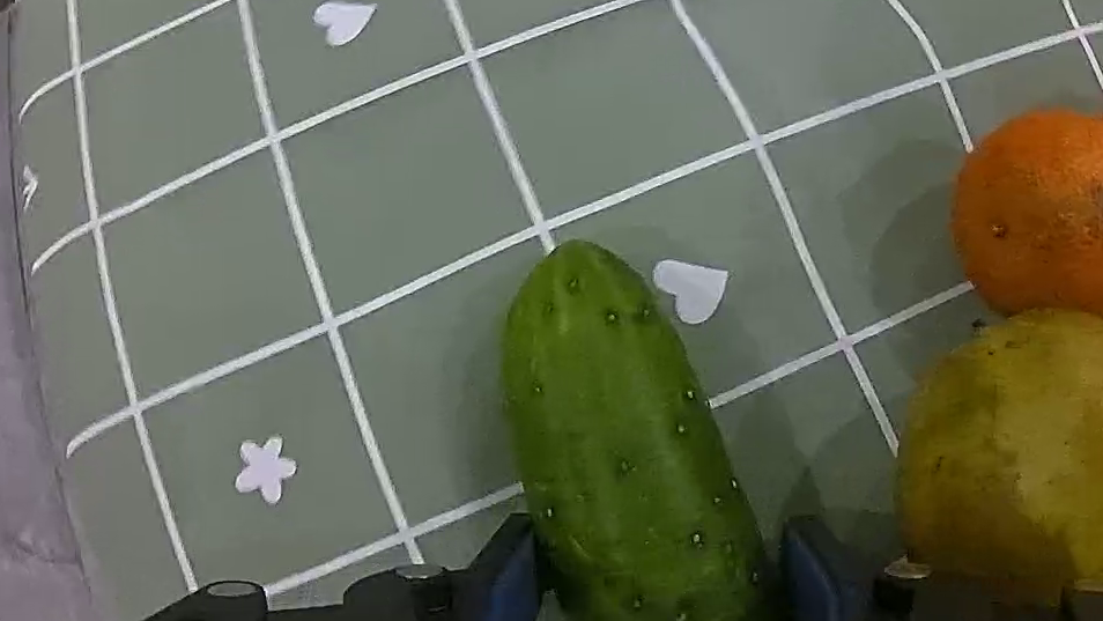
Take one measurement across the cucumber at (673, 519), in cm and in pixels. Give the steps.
Physical size ≈ 3.4 cm
Edges: (552, 566), (742, 493)
Apparent size = √((742 - 552)² + (566 - 493)²) = 204 px
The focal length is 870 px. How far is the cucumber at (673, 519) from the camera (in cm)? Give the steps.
Depth = focal length · physical size / apparent size = 870 · 3.4 / 204 = 14.5 cm
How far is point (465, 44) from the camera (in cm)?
18.9
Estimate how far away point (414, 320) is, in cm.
17.4
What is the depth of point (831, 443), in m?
0.176
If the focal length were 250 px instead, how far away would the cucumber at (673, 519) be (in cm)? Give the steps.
Depth = focal length · physical size / apparent size = 250 · 3.4 / 204 = 4.2 cm
